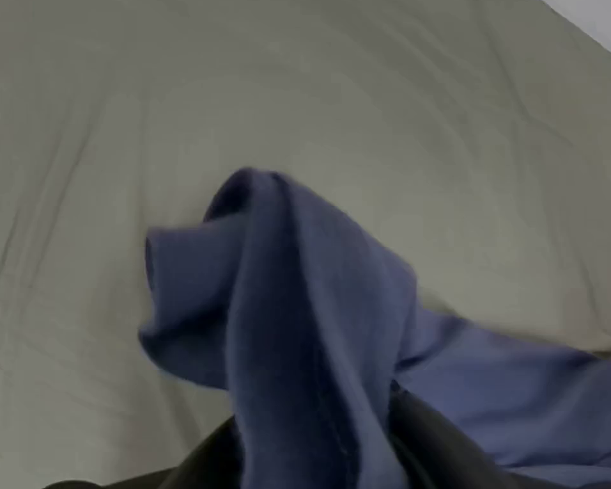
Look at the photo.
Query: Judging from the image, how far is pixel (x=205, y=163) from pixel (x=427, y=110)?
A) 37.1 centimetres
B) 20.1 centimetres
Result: B
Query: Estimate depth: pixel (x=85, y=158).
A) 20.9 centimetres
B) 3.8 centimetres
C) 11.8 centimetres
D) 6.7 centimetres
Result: A
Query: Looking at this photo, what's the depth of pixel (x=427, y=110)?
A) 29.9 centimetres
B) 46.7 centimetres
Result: A
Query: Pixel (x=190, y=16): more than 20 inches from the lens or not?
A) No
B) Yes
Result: A
